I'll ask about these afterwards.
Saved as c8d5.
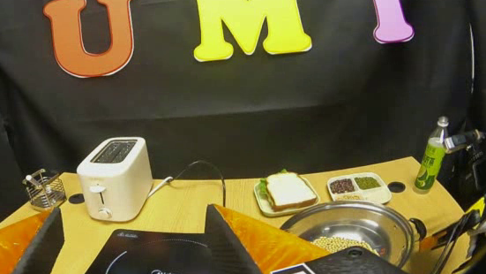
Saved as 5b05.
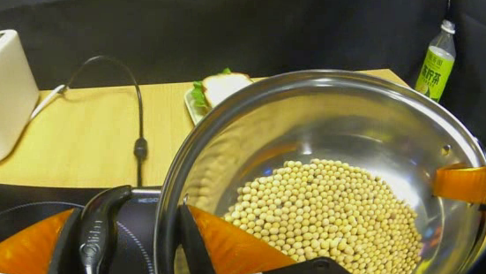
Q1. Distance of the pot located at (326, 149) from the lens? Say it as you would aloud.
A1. Two hundred sixty-seven millimetres.

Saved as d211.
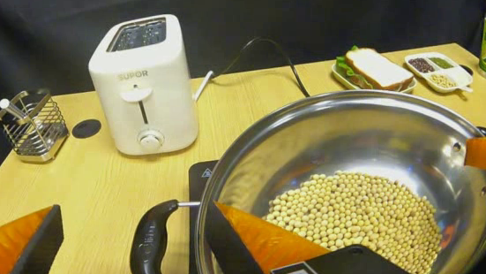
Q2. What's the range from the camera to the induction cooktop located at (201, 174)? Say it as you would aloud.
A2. Two hundred ninety millimetres.

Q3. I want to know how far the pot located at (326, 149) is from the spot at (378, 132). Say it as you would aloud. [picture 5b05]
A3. Fifty-nine millimetres.

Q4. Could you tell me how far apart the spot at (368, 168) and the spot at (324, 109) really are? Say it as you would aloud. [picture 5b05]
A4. Eighty-three millimetres.

